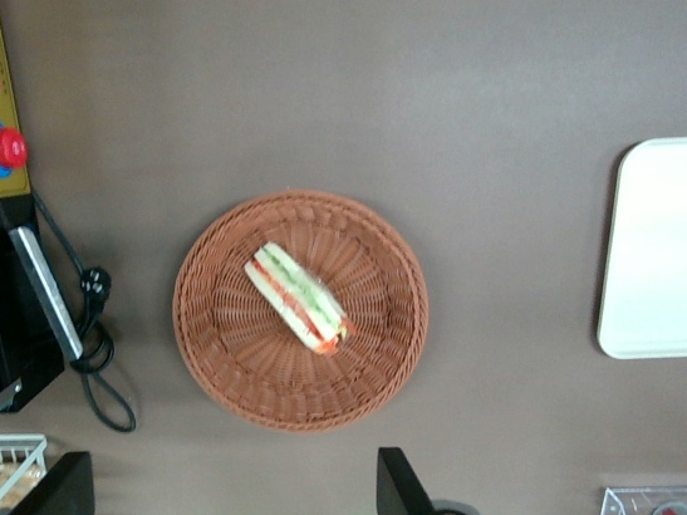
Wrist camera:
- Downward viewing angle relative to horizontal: 77 degrees
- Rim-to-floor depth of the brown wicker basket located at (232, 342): 42 millimeters
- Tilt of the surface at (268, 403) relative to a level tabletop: 53 degrees
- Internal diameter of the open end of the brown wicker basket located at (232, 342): 273 millimeters
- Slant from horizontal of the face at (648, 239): 0 degrees
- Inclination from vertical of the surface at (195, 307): 32 degrees
